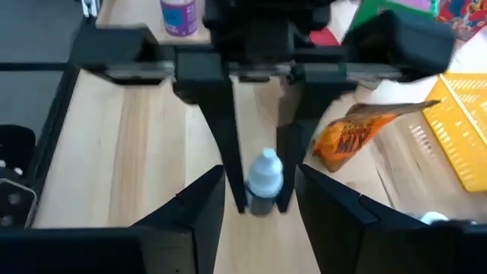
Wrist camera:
1. Give me the width of the small white-capped bottle @ (264, 179), please. No need to be exact.
2cm
